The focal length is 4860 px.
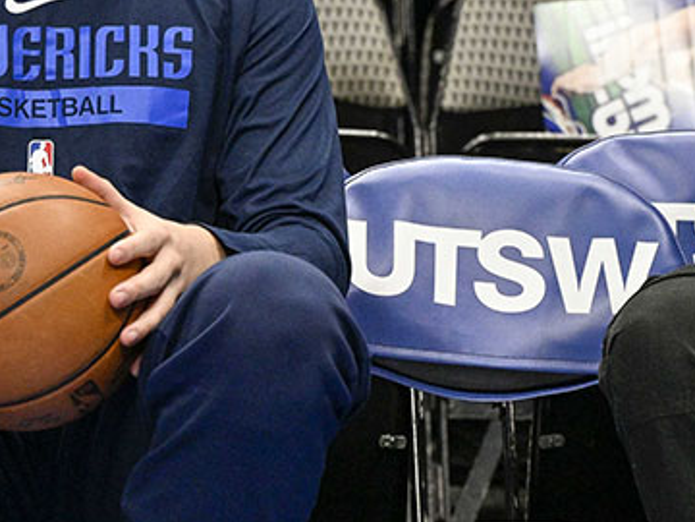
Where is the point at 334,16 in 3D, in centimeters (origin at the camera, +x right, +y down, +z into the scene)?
(-2, -43, 853)

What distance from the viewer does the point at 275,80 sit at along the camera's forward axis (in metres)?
5.76

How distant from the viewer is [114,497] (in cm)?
534

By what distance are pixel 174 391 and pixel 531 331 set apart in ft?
4.20

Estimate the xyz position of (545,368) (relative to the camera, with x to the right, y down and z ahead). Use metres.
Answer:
(0.25, 0.14, 6.13)

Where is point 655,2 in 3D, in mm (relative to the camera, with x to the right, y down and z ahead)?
(531, -445, 8387)

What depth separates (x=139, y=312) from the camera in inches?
201

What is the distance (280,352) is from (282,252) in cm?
37

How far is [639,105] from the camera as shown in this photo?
824cm

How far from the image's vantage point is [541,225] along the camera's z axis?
6315 millimetres

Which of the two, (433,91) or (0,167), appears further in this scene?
(433,91)

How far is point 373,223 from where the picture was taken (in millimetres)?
6291

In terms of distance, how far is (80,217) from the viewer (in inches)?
199

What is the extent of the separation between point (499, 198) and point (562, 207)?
0.08 m

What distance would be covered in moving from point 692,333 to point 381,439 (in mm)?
1938

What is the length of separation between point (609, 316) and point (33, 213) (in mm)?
1342

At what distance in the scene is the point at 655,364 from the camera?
4.99m

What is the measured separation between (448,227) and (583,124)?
1.97 meters

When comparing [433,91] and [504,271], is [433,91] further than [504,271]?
Yes

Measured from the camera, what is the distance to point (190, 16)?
5759 millimetres
